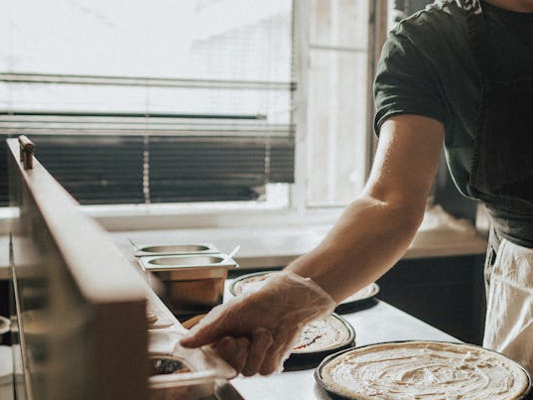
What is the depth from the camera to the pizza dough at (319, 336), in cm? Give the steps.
Opposite edges: (290, 350), (353, 328)
Physical size across the view ≈ 13.7 cm
Size in pixels = √((353 − 290)² + (350 − 328)²) = 67 px
Focal length ≈ 770 px
Depth = focal length × physical size ÷ size in pixels = 770 × 13.7 ÷ 67 = 157.4 cm
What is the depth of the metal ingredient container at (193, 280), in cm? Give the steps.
Opposite edges: (141, 267), (236, 263)
Physical size across the view ≈ 21.1 cm
Size in pixels = √((236 − 141)² + (267 − 263)²) = 95 px
Depth = focal length × physical size ÷ size in pixels = 770 × 21.1 ÷ 95 = 171.0 cm
